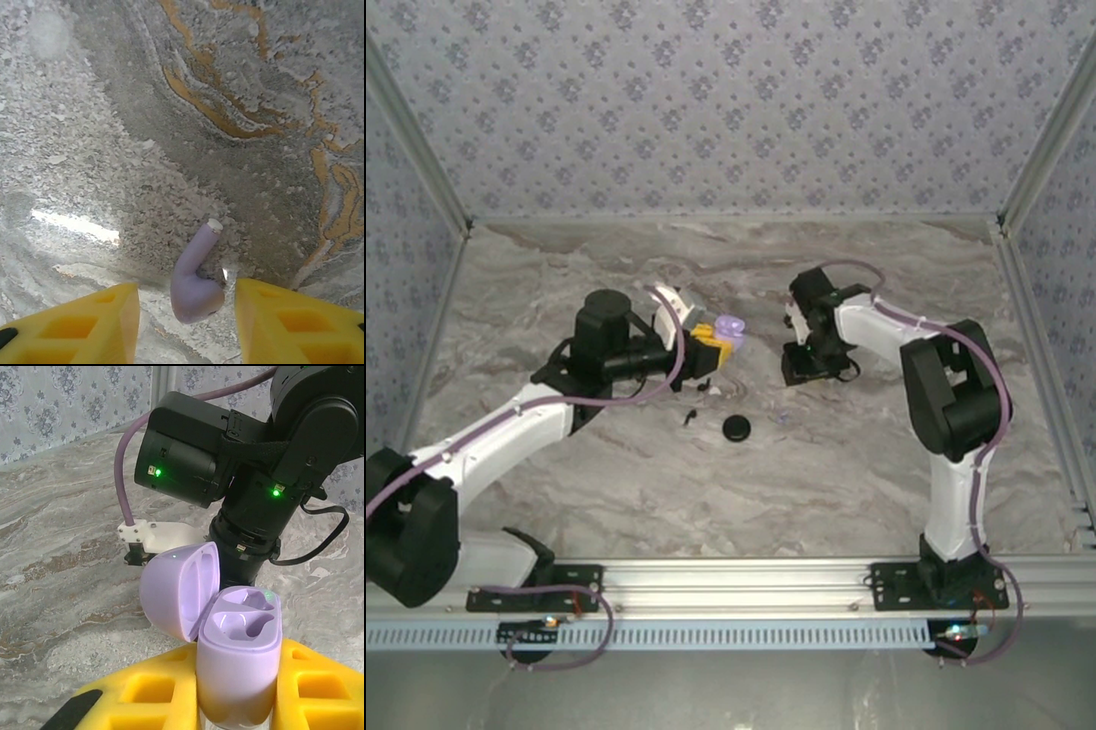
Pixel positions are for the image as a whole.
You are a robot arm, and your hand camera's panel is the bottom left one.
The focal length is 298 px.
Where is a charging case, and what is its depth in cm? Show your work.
Location: (239, 631)
Opposite edges: (177, 548), (271, 705)
Span in the image = sqrt((271 - 177)^2 + (705 - 548)^2) = 183 px
Physical span: about 4.3 cm
Depth = focal length * physical span / span in the image = 298 * 4.3 / 183 = 7.0 cm
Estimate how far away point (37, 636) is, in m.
0.294
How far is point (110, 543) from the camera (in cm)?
40.4
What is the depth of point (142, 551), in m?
0.250
